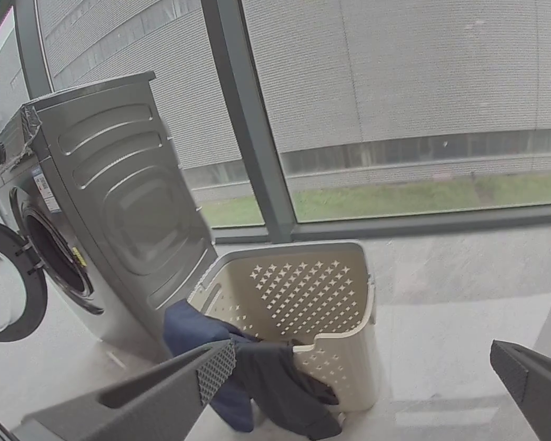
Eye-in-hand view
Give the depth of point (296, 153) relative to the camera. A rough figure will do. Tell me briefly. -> Looks like 45 inches.
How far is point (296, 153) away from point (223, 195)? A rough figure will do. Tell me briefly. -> Best guess: 18 inches.
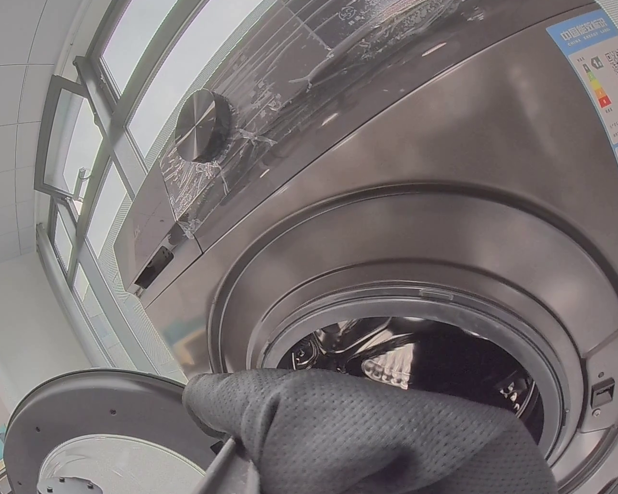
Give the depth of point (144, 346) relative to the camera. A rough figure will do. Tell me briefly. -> Looks like 80 inches.
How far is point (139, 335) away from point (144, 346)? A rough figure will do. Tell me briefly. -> Best guess: 5 inches.
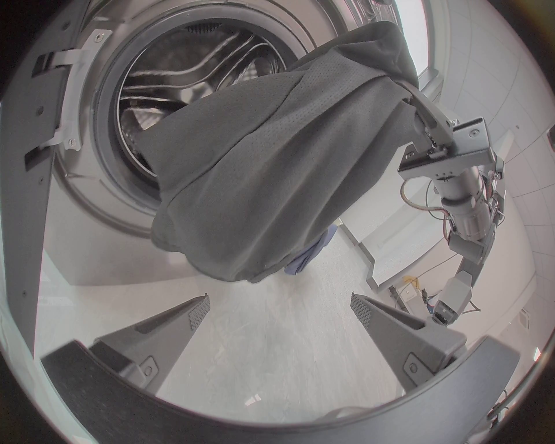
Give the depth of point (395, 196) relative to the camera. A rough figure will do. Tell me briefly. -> Looks like 72 inches.
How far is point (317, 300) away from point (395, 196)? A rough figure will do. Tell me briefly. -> Best guess: 79 inches.
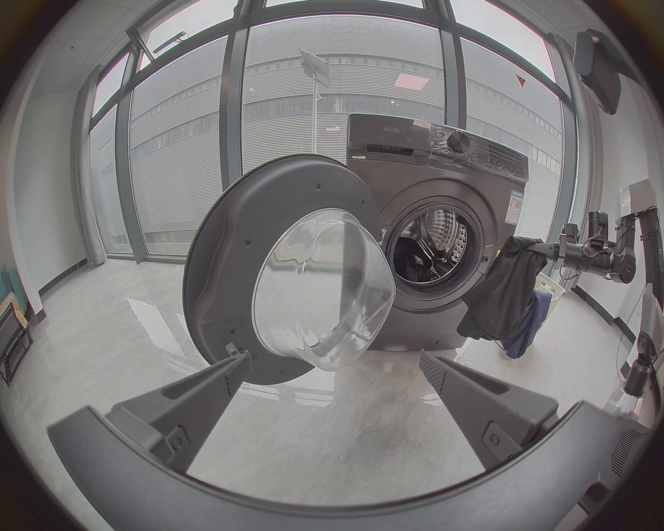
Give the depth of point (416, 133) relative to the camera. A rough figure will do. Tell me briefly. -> Looks like 14 inches.
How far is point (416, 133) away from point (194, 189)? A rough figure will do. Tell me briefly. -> Best guess: 59 inches.
